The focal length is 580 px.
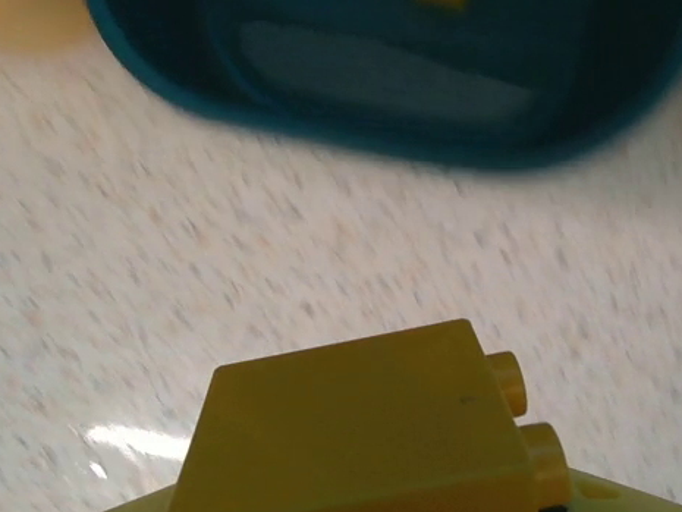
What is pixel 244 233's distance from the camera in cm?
22.3

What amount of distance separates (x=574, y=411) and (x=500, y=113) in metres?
0.117

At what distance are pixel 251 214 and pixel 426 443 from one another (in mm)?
171

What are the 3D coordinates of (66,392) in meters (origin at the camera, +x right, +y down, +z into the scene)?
(-0.109, 0.055, 0.235)

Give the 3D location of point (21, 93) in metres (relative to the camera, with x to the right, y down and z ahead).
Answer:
(-0.121, -0.061, 0.229)

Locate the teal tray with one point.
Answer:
(206,88)

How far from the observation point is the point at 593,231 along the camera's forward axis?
20.9 centimetres

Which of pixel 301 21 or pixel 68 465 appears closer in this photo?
pixel 301 21

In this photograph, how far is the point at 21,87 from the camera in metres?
0.229

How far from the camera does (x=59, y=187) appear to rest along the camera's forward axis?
23.0cm

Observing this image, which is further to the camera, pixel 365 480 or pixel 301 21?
pixel 301 21

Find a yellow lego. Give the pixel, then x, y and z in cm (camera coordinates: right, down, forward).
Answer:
(354, 471), at (0.1, 2.3, 5.9)

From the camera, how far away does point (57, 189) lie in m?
0.230

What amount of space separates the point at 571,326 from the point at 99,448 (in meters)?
0.194

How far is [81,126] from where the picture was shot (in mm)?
227

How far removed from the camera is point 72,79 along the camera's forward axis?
0.226 meters

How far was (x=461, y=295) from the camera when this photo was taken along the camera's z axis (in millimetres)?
216

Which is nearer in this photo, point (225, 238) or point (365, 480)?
point (365, 480)

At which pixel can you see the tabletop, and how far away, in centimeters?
(134, 295), 22.9 centimeters

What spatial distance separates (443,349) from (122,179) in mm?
183
